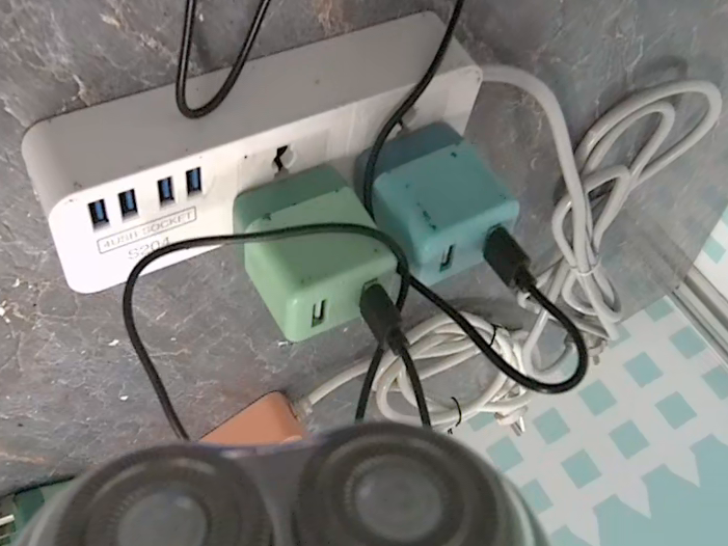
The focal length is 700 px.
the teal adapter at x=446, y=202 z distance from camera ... 9.2in
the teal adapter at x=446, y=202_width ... 2.0in
